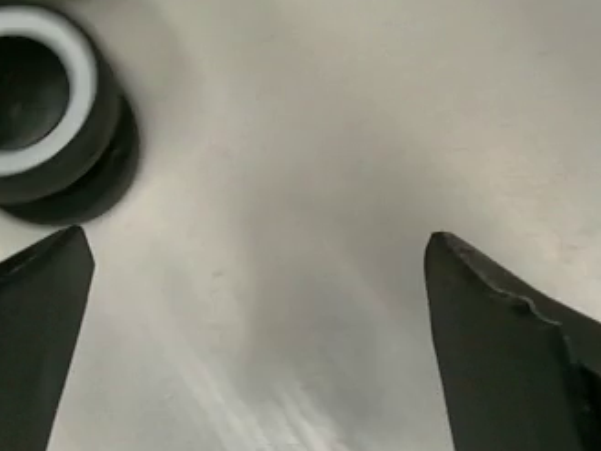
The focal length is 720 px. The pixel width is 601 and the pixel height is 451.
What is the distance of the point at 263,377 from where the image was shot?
215mm

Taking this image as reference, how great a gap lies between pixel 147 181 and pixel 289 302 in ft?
0.194

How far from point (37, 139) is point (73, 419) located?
3.60 inches

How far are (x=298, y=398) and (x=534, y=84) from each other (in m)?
0.113

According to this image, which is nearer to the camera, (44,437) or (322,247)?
(44,437)

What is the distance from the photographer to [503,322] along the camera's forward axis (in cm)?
10.1

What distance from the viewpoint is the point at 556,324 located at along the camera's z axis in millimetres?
97

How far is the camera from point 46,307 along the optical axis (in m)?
0.125

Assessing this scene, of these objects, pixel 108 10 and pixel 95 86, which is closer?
pixel 95 86

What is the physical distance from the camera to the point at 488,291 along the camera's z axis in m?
0.110

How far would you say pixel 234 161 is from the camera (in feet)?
0.722

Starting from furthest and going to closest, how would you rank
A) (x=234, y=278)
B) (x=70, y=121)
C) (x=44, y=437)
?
(x=234, y=278)
(x=70, y=121)
(x=44, y=437)

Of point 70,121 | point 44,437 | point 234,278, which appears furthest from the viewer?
point 234,278

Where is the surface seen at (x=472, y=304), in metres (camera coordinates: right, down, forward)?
(0.028, 0.013, 0.118)

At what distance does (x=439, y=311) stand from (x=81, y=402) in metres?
0.133

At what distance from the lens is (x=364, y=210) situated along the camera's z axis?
0.211 metres

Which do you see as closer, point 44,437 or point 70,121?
point 44,437

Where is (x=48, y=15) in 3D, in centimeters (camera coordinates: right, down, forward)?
(-7.0, -5.8, 19.4)

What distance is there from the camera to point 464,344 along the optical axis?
4.81 inches

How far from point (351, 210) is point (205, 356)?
0.205 feet

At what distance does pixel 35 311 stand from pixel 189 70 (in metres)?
0.123

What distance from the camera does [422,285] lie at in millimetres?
207

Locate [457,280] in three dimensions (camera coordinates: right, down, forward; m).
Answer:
(0.028, 0.009, 0.128)
